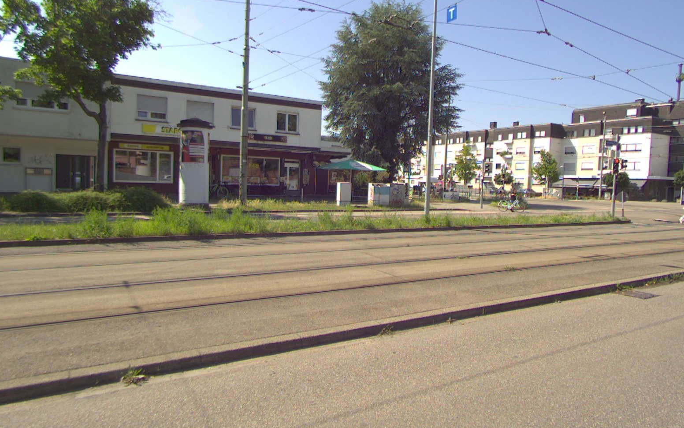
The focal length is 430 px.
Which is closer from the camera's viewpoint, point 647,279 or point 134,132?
point 647,279

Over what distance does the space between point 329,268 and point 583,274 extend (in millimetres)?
4452

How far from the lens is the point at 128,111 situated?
2477 cm

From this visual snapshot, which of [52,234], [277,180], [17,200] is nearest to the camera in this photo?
[52,234]

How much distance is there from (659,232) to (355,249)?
12.8 meters

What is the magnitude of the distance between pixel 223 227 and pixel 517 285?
7048 millimetres

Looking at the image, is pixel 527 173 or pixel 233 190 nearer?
pixel 233 190

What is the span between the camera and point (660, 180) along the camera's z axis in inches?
2834

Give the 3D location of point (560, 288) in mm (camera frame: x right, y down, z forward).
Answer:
(3325, 1089, 6809)

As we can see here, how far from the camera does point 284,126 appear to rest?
99.6 feet

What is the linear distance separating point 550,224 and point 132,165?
93.3 ft

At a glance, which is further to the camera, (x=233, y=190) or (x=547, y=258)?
(x=233, y=190)

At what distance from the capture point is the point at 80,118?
921 inches

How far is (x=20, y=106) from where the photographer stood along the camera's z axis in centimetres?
2186

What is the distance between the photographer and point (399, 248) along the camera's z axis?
32.6 feet

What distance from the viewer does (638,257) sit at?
396 inches

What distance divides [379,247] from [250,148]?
23.2 metres

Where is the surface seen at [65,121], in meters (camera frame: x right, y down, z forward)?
(-15.18, -4.89, 23.03)

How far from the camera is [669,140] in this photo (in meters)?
70.9

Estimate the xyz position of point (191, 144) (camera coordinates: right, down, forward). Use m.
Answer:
(-7.12, -3.17, 20.21)

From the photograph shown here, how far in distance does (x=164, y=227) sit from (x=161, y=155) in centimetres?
2012

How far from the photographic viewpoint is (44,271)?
635cm

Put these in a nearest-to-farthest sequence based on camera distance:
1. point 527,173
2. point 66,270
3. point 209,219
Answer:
point 66,270, point 209,219, point 527,173
